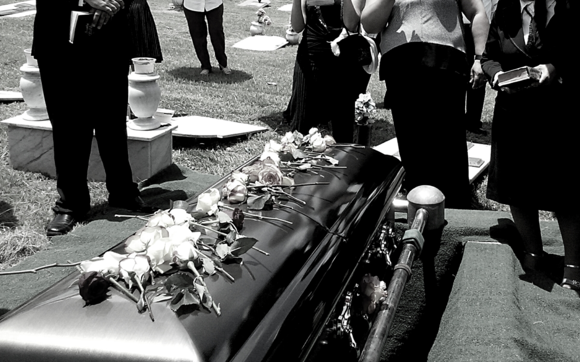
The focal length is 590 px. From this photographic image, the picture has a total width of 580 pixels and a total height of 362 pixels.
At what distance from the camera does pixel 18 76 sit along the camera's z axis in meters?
7.25

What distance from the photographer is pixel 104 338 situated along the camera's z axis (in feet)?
3.54

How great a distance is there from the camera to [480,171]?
450 cm

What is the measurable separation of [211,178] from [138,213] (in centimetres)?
94

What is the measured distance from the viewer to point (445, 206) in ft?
11.7

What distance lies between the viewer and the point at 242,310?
1.20 m

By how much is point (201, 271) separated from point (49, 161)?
3.38 meters

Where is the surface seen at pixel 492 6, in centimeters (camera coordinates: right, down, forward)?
(181, -156, 523)

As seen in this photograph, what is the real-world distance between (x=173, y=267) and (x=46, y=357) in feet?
1.03

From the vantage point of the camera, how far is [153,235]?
1336 millimetres

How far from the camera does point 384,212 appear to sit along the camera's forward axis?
2.13 metres

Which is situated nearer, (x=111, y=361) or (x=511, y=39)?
(x=111, y=361)

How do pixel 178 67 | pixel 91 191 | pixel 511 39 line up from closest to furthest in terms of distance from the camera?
1. pixel 511 39
2. pixel 91 191
3. pixel 178 67

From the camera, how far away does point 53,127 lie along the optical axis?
10.7ft

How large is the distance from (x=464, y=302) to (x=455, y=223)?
24.9 inches

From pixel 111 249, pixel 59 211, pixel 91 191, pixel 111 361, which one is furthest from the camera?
pixel 91 191

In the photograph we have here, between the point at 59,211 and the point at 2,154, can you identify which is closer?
the point at 59,211

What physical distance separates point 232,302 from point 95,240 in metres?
2.24

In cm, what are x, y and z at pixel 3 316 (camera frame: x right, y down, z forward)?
(-59, 28, 122)

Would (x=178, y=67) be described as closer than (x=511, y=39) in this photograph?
No

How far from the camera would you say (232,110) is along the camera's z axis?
6475mm

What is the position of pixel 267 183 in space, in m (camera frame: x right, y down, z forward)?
(-0.07, 0.01, 1.81)

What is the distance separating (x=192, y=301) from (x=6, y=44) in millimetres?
9221
